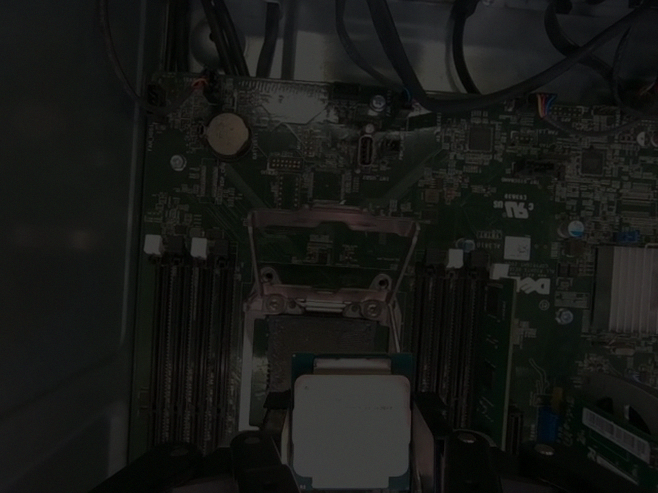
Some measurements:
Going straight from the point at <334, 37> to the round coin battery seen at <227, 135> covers 3.2 inches.
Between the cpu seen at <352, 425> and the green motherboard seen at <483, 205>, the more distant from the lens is the green motherboard.
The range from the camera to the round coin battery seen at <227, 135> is 7.7 inches.
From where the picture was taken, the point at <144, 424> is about 7.9 inches away.
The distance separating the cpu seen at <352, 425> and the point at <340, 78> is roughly 6.7 inches.
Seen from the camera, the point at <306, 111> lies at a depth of 7.9 inches.
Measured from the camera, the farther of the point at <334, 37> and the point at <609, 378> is the point at <334, 37>.
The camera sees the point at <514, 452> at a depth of 7.7 inches.
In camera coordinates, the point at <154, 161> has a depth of 7.8 inches.
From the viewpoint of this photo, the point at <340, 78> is 8.5 inches away.
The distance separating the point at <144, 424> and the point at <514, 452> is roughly 7.2 inches.
